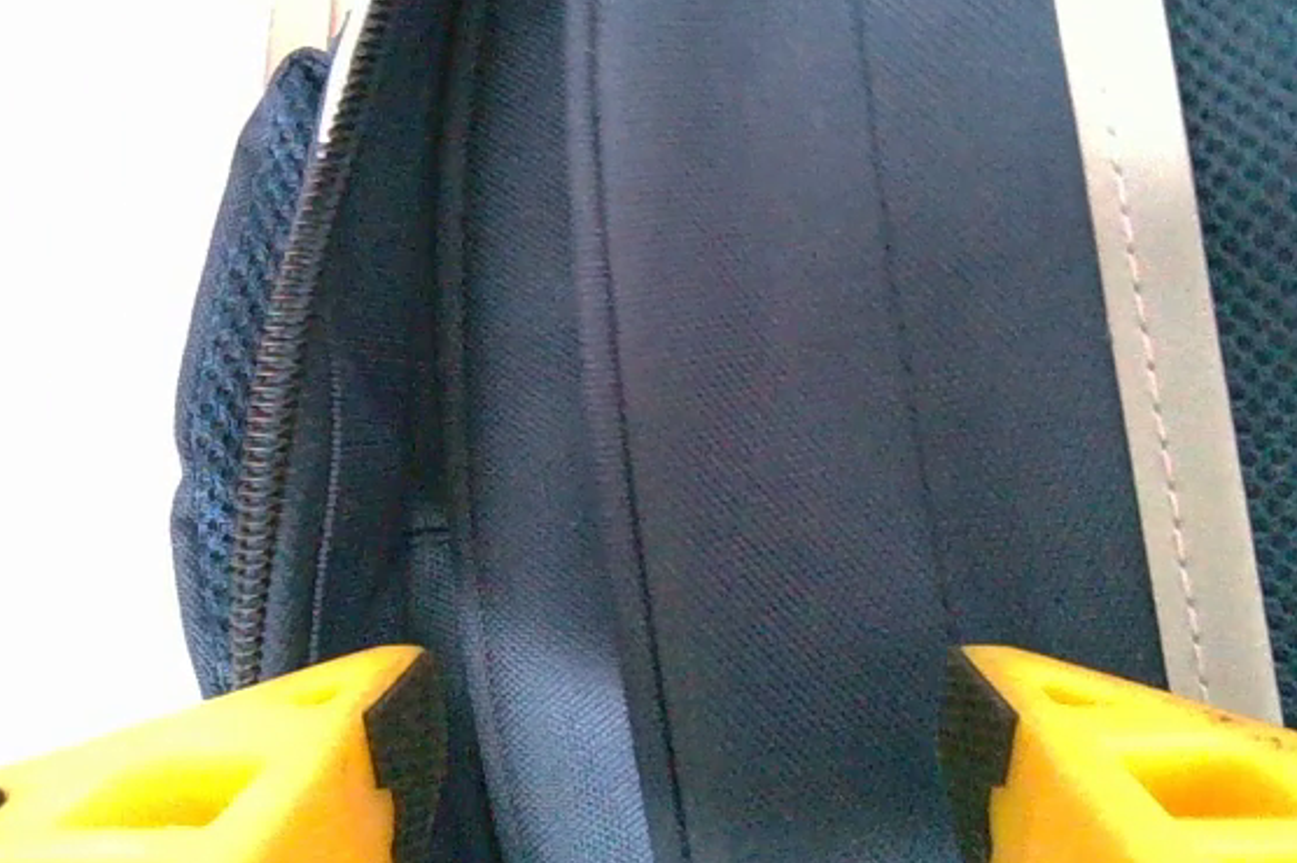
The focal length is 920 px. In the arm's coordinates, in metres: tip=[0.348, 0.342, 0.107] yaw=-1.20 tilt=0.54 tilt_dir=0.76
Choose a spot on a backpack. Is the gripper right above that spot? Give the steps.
Backpack: at (833, 232)
Going straight down, the gripper lands at: (704, 674)
Offset right in the image ≈ 0.014 m
Offset up in the image ≈ 0.048 m
Image right, in the arm's axes = (cos(yaw), sin(yaw)) = (cos(-1.20), sin(-1.20)) = (0.362, -0.932)
Image up, in the arm's axes = (-sin(yaw), cos(yaw)) = (0.932, 0.362)
Move = offset right · image right + offset up · image up = 0.014 · (0.362, -0.932) + 0.048 · (0.932, 0.362) = (0.050, 0.004) m
Goal = tip + move = (0.348, 0.342) + (0.050, 0.004) = (0.398, 0.346) m
Distance to move = √(0.050² + 0.004²) = 0.050 m
Lined up (within 0.02 m)? 0.050 ≥ 0.02, so no
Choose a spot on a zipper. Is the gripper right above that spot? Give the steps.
Zipper: at (325, 178)
Going straight down, the gripper lands at: (704, 674)
Offset right in the image ≈ -0.038 m
Offset up in the image ≈ 0.053 m
Image right, in the arm's axes = (cos(yaw), sin(yaw)) = (cos(-1.20), sin(-1.20)) = (0.362, -0.932)
Image up, in the arm's axes = (-sin(yaw), cos(yaw)) = (0.932, 0.362)
Move = offset right · image right + offset up · image up = -0.038 · (0.362, -0.932) + 0.053 · (0.932, 0.362) = (0.036, 0.055) m
Goal = tip + move = (0.348, 0.342) + (0.036, 0.055) = (0.384, 0.397) m
Distance to move = √(0.036² + 0.055²) = 0.066 m
Lined up (within 0.02 m)? 0.066 ≥ 0.02, so no
